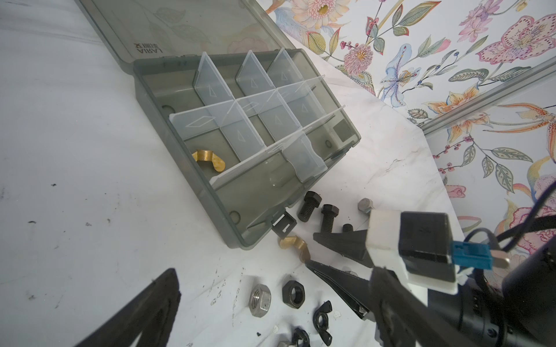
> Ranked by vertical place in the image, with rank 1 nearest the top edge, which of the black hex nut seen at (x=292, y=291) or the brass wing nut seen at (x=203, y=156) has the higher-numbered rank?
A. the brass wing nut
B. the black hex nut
B. the black hex nut
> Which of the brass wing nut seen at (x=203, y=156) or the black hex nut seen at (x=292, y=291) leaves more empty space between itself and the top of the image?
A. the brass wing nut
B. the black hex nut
B. the black hex nut
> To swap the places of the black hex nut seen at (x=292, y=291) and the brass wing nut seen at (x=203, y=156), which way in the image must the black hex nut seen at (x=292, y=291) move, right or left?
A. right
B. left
B. left
